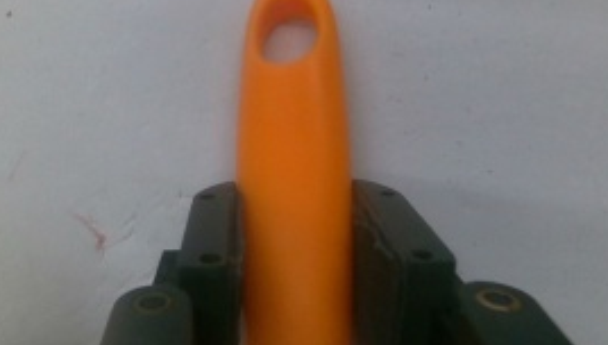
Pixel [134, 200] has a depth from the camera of 4 inches.
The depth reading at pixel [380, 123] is 5 inches.
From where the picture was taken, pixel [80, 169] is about 5 inches away.
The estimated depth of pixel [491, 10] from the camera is 5 inches.
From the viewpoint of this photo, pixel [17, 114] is 5 inches away.
